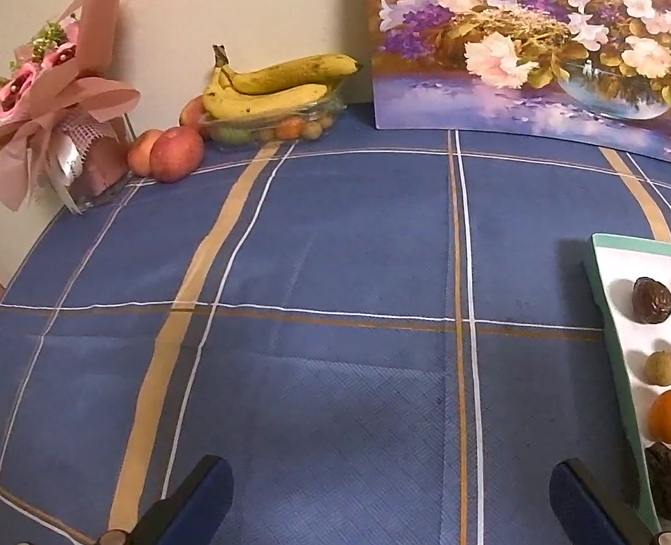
From the lens, the bananas at [277, 83] is about 0.463 m away.
From the lens, pixel [169, 278] is about 0.343 m away.
From the lens, pixel [325, 220] is about 0.353 m away.
From the lens, pixel [394, 428] is about 0.212 m away.
From the lens, pixel [495, 438] is about 0.194 m away.
From the lens, pixel [125, 101] is about 0.377 m away.
